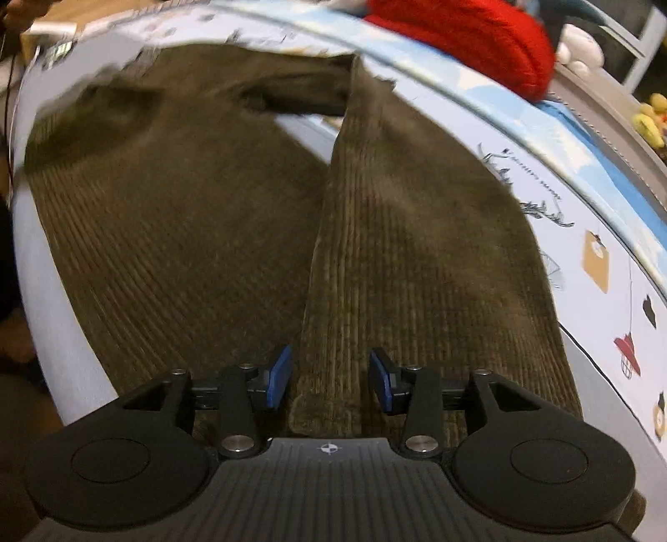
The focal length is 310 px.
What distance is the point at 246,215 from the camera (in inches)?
8.07

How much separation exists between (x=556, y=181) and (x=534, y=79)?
358 millimetres

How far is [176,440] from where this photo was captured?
0.054 m

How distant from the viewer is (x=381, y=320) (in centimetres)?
15.6

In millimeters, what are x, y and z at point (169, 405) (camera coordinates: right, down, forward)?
(-41, 33, 68)

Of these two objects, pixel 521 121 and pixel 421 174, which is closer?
pixel 421 174

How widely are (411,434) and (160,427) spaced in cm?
5.6

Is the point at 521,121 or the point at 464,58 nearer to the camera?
the point at 521,121

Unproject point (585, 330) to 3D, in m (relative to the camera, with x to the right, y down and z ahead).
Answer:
(0.287, 0.057, 0.260)

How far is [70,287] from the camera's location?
0.164 metres

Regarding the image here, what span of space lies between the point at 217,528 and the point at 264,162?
0.241 metres

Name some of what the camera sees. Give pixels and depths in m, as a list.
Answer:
- printed bedsheet [592, 200]: 0.408 m
- olive corduroy pants [200, 217]: 0.199 m

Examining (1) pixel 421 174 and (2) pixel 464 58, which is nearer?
(1) pixel 421 174

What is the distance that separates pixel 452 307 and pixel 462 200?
0.109m

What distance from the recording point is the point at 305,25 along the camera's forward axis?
602 millimetres

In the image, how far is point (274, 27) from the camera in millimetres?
588

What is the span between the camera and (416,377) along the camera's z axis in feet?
0.298

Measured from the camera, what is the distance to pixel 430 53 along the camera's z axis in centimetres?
62.5
